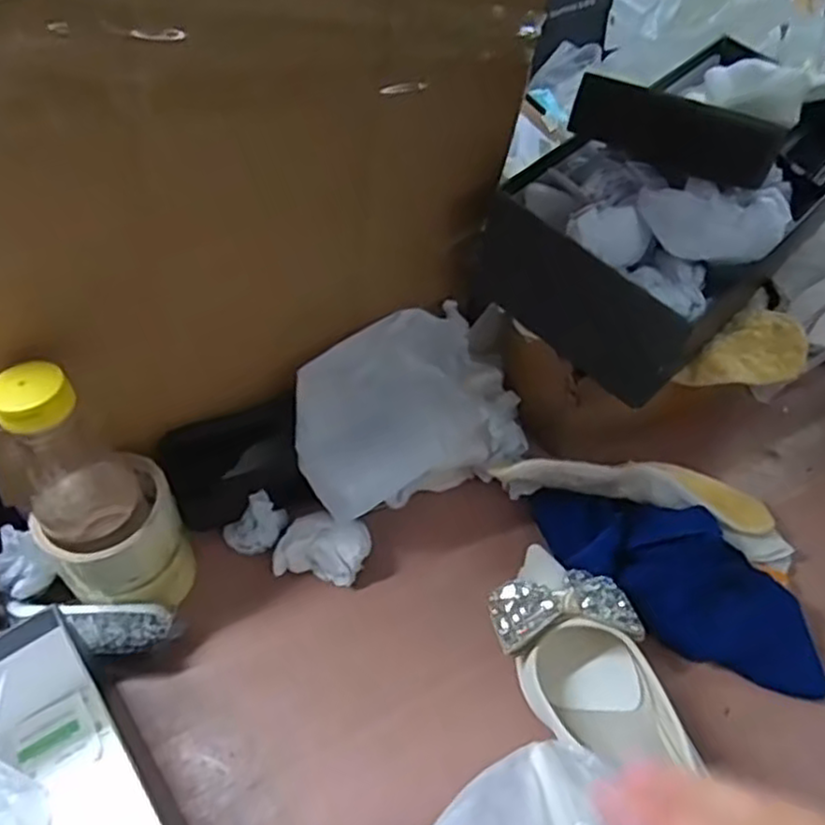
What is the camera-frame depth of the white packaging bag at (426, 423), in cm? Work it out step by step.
Opposite edges: (295, 449), (502, 371)
Real size across the view ≈ 17.0 cm
Size in pixels = √((502 − 295)² + (449 − 371)²) = 221 px
Focal length ≈ 720 px
Distance = focal length × real size / size in pixels = 720 × 17.0 / 221 = 55.4 cm
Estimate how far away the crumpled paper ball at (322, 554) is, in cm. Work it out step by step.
Opposite edges: (274, 549), (371, 549)
Real size across the view ≈ 7.1 cm
Size in pixels = 371 − 274 = 97 px
Distance = focal length × real size / size in pixels = 720 × 7.1 / 97 = 52.7 cm
